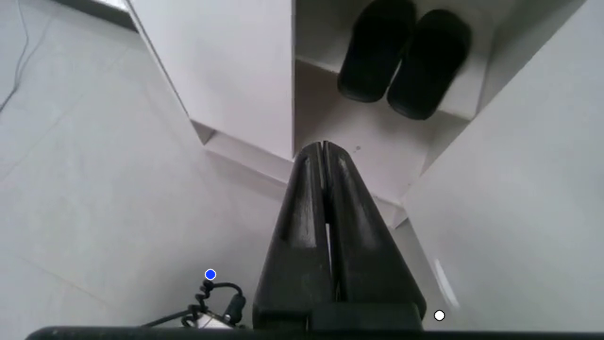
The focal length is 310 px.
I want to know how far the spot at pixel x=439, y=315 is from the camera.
Around 631 mm
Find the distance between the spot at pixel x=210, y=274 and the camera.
Around 708 mm
